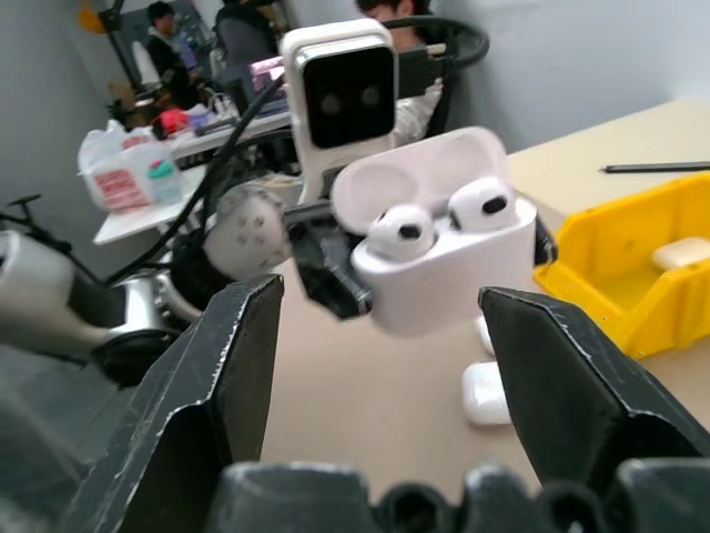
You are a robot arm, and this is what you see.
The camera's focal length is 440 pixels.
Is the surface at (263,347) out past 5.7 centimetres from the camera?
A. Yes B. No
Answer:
A
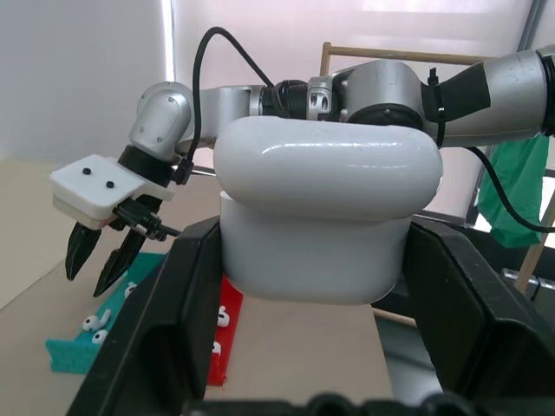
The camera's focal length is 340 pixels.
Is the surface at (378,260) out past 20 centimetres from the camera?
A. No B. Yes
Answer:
A
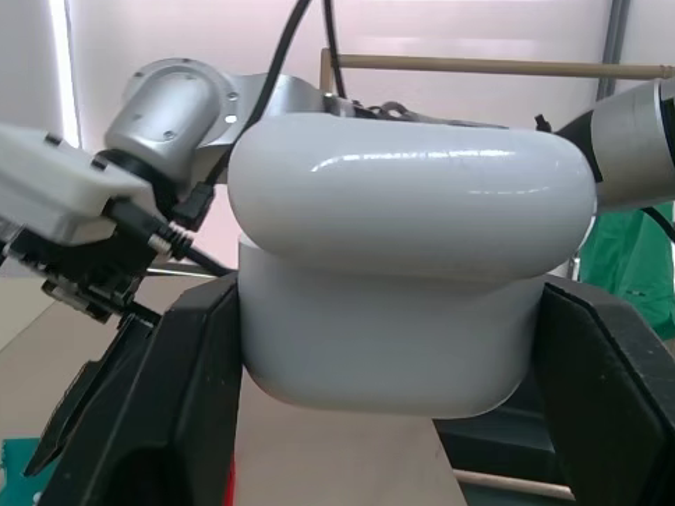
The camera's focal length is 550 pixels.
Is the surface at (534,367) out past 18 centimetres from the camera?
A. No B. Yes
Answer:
A
